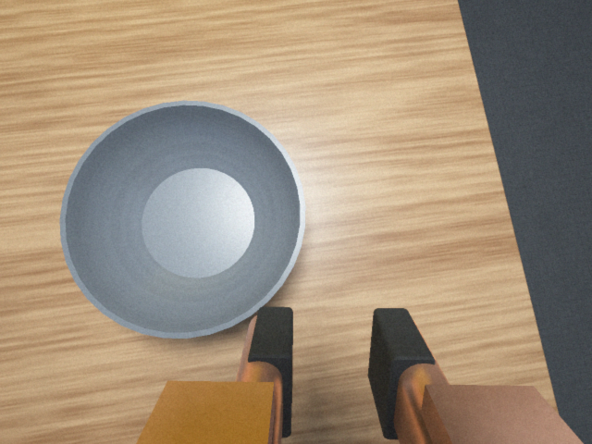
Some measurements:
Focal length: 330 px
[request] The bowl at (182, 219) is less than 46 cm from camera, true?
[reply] yes
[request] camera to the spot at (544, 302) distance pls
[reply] 1.01 m from the camera.
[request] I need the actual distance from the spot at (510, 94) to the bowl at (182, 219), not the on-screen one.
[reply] Straight line: 1.29 m.
